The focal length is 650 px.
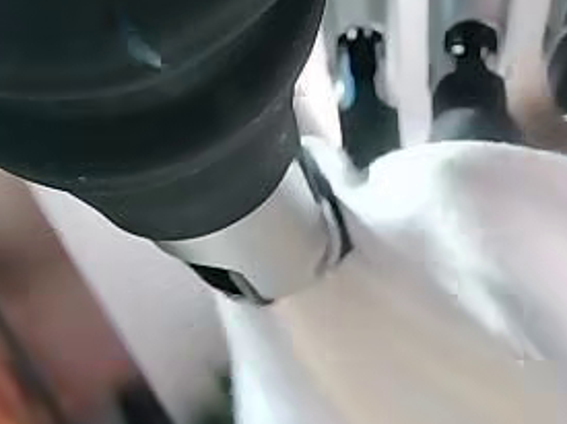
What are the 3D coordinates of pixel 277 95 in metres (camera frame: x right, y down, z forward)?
(0.000, -0.013, 0.072)

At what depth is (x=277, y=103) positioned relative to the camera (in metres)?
0.07

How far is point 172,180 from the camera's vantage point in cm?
7.1

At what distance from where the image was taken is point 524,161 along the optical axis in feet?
0.35

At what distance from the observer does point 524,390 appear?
9.7cm

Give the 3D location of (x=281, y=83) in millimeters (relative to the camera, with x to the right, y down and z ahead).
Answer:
(0, -14, 72)

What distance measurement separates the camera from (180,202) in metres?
0.08

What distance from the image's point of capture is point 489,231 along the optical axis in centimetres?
10.2

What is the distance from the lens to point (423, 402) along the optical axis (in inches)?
3.98

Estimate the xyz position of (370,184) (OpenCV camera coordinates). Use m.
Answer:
(0.016, -0.005, 0.114)

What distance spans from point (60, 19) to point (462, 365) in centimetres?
7.7

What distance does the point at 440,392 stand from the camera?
101 millimetres

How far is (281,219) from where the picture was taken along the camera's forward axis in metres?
0.09
